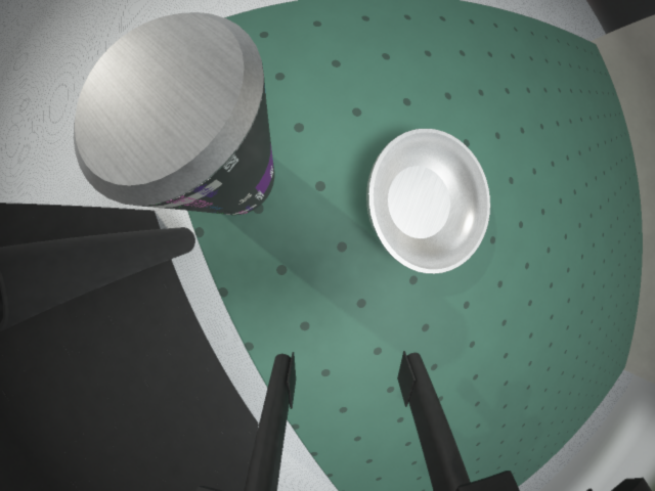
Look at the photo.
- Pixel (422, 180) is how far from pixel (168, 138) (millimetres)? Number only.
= 185
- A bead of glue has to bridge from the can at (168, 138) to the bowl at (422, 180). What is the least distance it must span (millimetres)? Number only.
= 59
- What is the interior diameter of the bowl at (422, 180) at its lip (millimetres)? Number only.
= 96
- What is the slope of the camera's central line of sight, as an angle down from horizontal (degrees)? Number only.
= 79
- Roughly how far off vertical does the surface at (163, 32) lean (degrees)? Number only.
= 90
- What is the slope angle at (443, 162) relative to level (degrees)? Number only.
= 33
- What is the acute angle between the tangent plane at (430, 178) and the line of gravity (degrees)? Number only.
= 90
